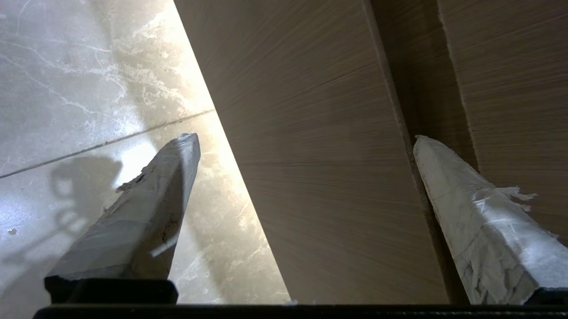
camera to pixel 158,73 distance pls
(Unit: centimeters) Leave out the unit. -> 53.4
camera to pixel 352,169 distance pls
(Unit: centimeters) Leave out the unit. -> 19.2
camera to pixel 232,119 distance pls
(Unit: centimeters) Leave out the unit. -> 33.1
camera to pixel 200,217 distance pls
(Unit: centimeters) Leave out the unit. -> 56.3
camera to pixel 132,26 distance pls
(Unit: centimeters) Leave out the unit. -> 51.6
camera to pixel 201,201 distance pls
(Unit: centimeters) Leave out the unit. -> 56.5
